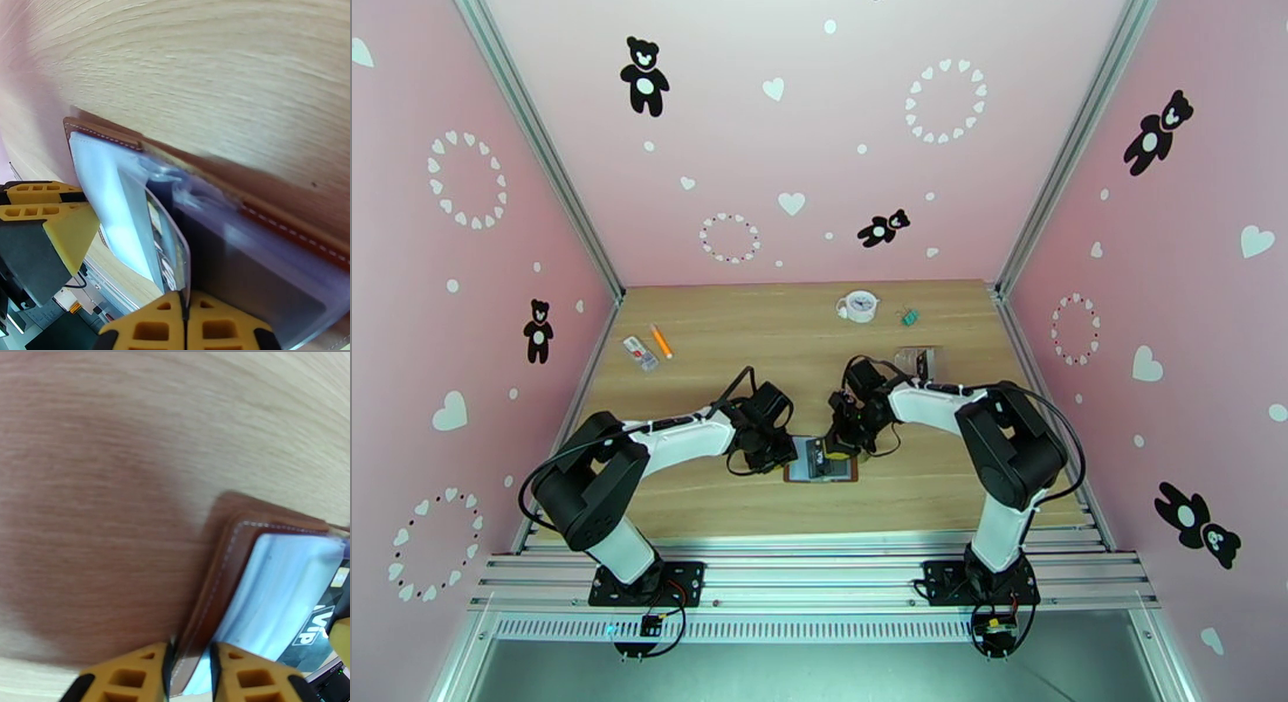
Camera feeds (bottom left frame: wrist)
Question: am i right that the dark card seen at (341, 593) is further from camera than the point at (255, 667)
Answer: yep

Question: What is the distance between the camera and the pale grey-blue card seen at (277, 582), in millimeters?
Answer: 85

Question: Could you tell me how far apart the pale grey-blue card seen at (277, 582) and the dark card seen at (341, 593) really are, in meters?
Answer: 0.051

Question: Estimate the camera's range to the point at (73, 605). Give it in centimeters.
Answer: 6.7

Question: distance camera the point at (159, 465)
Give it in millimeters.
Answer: 58

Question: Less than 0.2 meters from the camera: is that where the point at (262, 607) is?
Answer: yep

